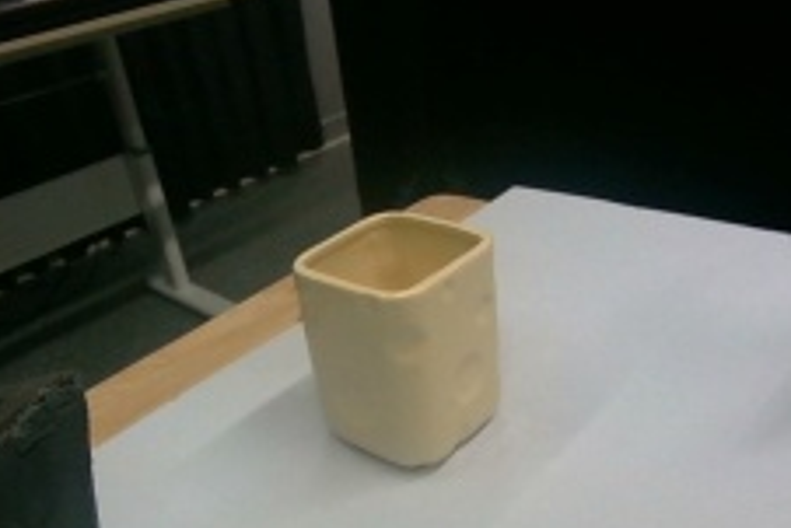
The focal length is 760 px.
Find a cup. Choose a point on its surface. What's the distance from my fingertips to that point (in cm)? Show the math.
Where the fingertips would meet: pixel (464, 418), depth: about 11.2 cm
Cup: pixel (383, 270), depth: about 42.6 cm
Ahead = object depth - fingertip depth = 42.6 - 11.2 = 31.4 cm
Right of the fingertips: about -1.6 cm
Down from the fingertips: about -6.4 cm
Straight-line distance = sqrt(ahead^2 + right^2 + down^2) = sqrt(31.4^2 + (-1.6)^2 + (-6.4)^2) = 32.1 cm
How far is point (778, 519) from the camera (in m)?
0.353
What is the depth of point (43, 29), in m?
1.099
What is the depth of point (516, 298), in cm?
55.1
